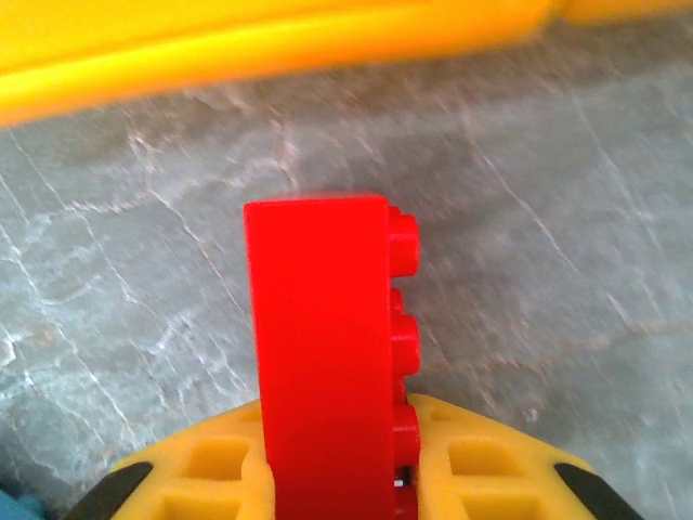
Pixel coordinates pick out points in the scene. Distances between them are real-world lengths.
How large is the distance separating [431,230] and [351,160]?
0.87 inches

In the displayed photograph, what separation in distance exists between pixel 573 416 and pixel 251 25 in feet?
0.316

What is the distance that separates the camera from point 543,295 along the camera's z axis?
0.288 feet

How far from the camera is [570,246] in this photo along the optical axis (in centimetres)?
8.5

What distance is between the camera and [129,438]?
10.9 cm

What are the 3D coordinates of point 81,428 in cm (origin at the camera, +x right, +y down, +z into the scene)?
(-7.1, 4.5, 11.0)

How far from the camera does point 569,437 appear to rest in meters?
0.092

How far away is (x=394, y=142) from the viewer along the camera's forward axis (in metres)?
0.087

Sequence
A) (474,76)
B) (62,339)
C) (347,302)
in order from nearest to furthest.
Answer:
(347,302) → (474,76) → (62,339)

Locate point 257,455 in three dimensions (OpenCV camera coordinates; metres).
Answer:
(-0.015, 0.032, 0.068)

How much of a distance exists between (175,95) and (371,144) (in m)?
0.044

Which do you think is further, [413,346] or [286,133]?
[286,133]

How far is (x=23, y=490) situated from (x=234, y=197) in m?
0.104

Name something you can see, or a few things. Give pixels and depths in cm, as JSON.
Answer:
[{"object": "red brick", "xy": [319, 325], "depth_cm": 6.2}]

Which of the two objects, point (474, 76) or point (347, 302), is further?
point (474, 76)

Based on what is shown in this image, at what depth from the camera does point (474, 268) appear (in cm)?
8.9

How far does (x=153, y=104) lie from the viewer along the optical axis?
0.303 feet

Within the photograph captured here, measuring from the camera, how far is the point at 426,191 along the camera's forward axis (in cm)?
8.8
